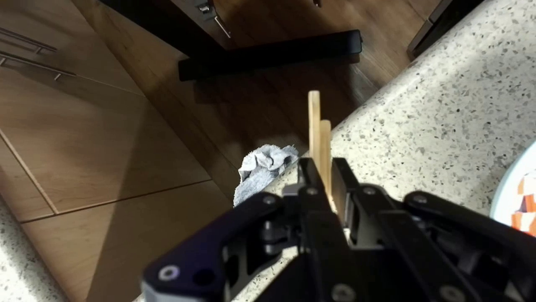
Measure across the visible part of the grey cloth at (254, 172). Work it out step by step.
Real size ~ 9.3 cm
Endpoints: (235, 189), (287, 145)
Size in pixels = sqrt((287 - 235)**2 + (189 - 145)**2) = 68 px
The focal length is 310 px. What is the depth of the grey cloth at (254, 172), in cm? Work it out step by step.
Distance = focal length * real size / size in pixels = 310 * 9.3 / 68 = 42.4 cm
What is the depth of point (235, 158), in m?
1.200
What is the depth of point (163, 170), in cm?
87.6
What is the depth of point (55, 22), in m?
1.013
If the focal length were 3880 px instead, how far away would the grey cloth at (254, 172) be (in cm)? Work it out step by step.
Distance = focal length * real size / size in pixels = 3880 * 9.3 / 68 = 530.6 cm
